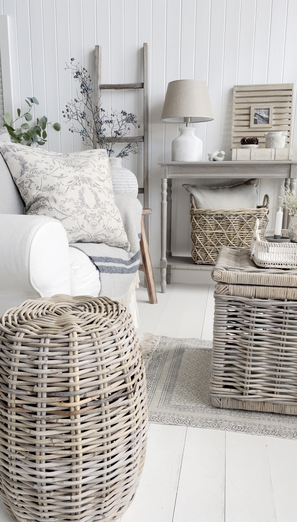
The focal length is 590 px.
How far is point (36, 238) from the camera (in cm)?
195.1
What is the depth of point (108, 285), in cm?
232.7
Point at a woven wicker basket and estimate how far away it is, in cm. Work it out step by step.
Position in the image: (222, 229)
Opposite edges: (192, 243), (268, 210)
Apparent span = sqrt((268 - 192)^2 + (243 - 210)^2) = 83 px
Real span: about 45.4 cm
Distance = focal length * real span / apparent span = 590 * 45.4 / 83 = 322.7 cm
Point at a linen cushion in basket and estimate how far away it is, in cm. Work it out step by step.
Position in the image: (225, 195)
Opposite edges: (186, 189), (257, 195)
Apparent span = sqrt((257 - 186)^2 + (195 - 189)^2) = 71 px
Real span: about 40.0 cm
Distance = focal length * real span / apparent span = 590 * 40.0 / 71 = 332.4 cm
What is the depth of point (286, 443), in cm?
200.8
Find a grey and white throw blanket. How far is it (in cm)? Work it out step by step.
Position in the image: (117, 257)
Opposite edges: (111, 298), (127, 197)
Apparent span = sqrt((127 - 111)^2 + (298 - 197)^2) = 102 px
Real span: about 42.8 cm
Distance = focal length * real span / apparent span = 590 * 42.8 / 102 = 247.6 cm
